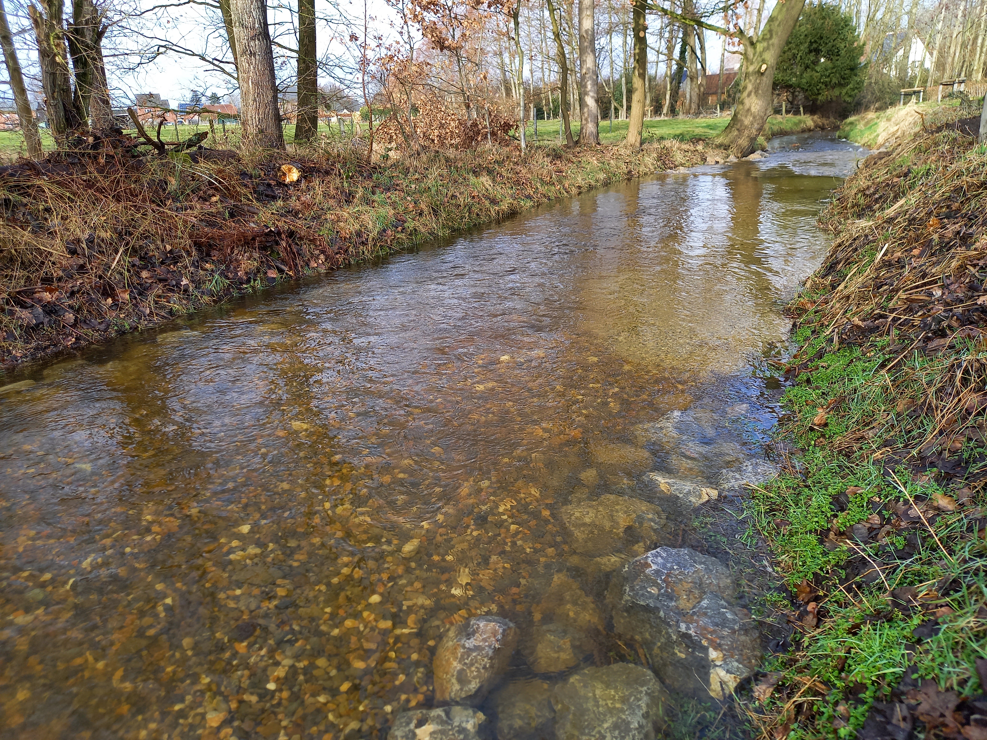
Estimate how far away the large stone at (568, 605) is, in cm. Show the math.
Edge pixels: (533, 618), (603, 618)
Physical size ≈ 25.4 cm
Size in the image = 603 - 533 = 70 px
Focal length ≈ 710 px
Distance = focal length * physical size / size in the image = 710 * 25.4 / 70 = 257.6 cm
